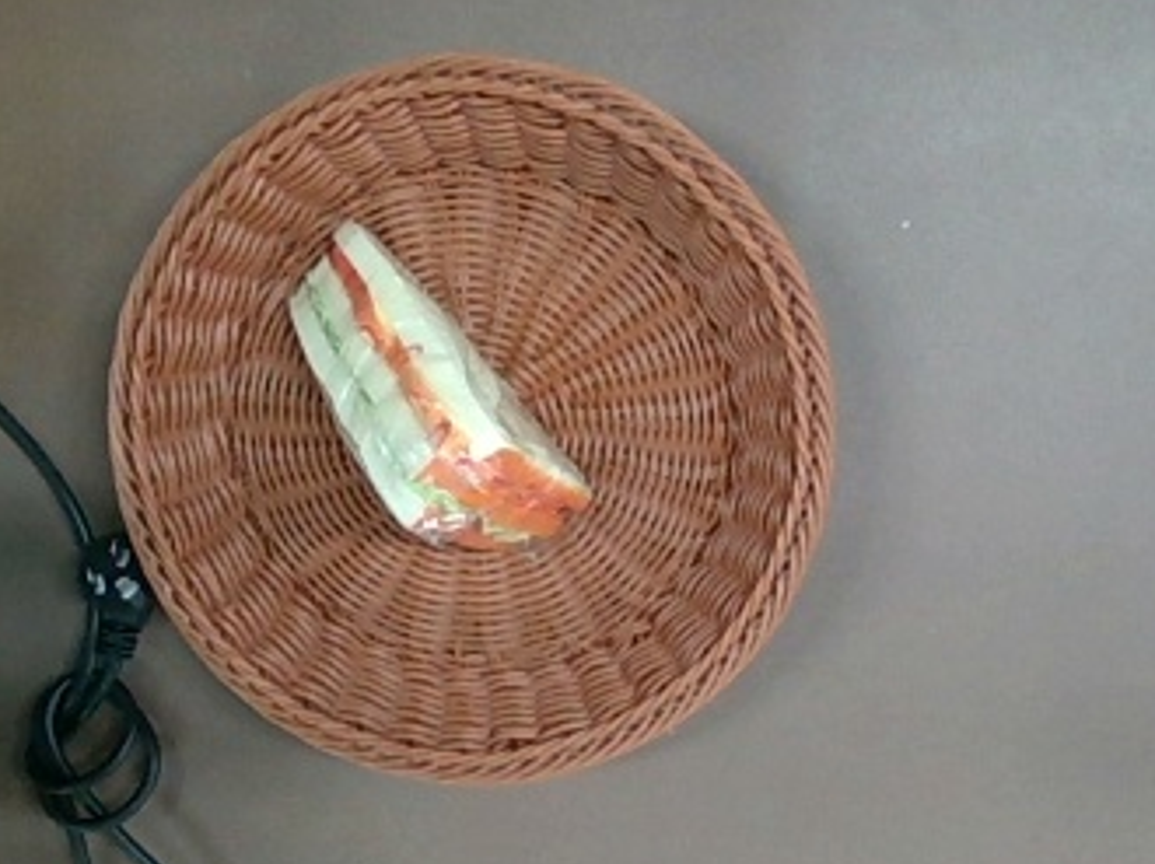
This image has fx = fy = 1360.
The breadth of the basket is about 11 inches.
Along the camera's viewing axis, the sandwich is 19 inches out.
